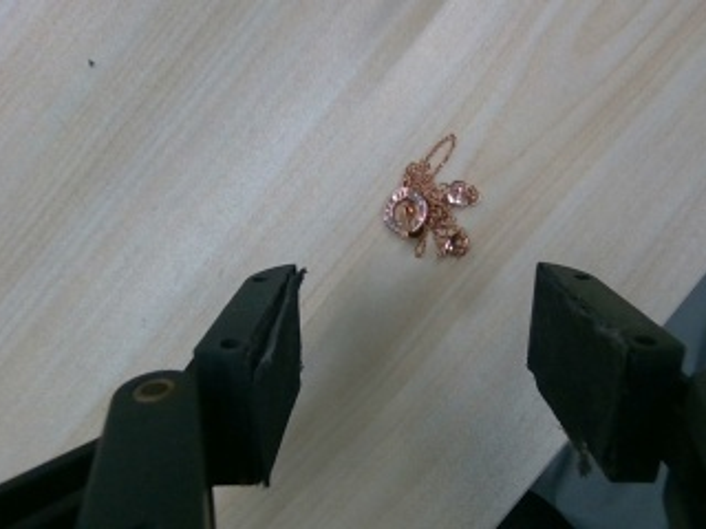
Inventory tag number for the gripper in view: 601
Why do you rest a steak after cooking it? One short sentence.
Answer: Resting helps the meat hold on to its juices when it's cut.
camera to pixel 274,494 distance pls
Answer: 13.3 cm
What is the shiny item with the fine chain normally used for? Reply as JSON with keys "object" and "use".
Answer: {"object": "chain jewellery", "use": "worn as decoration"}
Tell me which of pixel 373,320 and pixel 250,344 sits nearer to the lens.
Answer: pixel 250,344
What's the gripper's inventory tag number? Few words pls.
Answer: Tag number 601
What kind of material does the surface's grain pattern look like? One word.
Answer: Wood
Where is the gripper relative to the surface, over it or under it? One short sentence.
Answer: The gripper's jaws are over the surface.
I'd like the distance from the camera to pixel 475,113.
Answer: 12.9 cm
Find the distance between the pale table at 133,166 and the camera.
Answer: 13.5 cm
